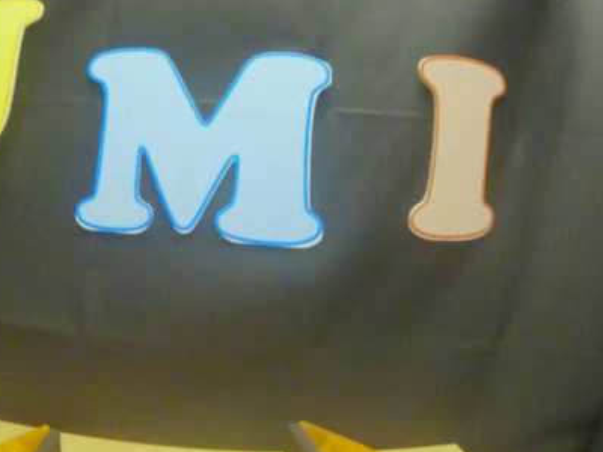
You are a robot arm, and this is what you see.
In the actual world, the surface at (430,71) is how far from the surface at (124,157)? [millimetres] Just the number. 475
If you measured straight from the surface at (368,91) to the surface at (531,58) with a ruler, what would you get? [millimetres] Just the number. 333
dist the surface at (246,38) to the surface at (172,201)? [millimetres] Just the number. 288
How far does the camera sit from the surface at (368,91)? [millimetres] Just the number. 676
